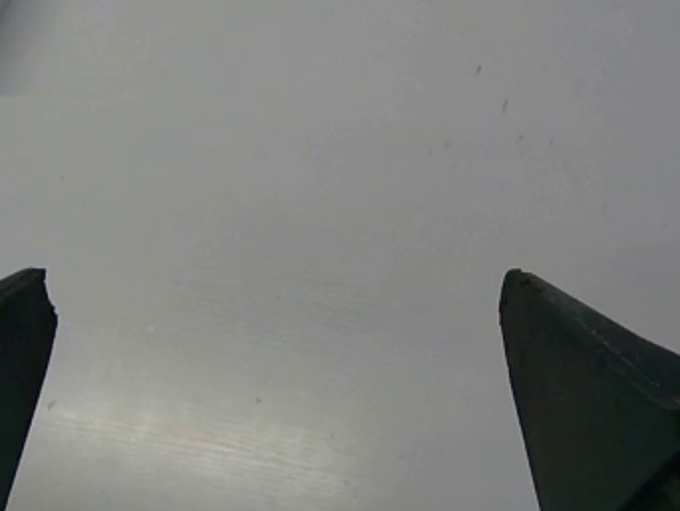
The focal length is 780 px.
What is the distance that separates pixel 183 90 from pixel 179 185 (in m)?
0.087

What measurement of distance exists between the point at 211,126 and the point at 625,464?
53.1cm

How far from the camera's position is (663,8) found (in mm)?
563

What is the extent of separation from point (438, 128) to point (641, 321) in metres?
0.187

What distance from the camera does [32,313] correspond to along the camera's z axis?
0.454 feet

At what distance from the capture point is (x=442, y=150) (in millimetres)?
551

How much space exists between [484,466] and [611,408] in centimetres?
38.7

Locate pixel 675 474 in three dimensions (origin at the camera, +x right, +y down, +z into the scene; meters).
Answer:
(0.034, 0.022, 0.084)

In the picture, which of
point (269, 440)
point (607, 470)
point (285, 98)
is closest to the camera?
point (607, 470)

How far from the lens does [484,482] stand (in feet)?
1.527

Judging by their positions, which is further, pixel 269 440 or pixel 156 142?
pixel 156 142

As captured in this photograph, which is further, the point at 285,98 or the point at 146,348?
the point at 285,98

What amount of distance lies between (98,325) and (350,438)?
196mm

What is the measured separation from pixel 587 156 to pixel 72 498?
0.405 meters

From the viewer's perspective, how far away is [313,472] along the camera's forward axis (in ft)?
1.589

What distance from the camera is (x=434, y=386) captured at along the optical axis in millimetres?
490

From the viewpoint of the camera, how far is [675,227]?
1.644 ft

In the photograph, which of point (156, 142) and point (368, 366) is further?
point (156, 142)

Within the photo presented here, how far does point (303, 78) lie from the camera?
59.6cm

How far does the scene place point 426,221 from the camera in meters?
0.533

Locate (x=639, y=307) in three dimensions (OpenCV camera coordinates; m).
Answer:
(0.182, 0.031, 0.487)

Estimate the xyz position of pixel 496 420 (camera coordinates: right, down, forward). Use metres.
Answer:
(0.092, 0.097, 0.477)

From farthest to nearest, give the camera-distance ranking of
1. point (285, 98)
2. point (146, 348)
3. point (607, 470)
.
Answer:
1. point (285, 98)
2. point (146, 348)
3. point (607, 470)
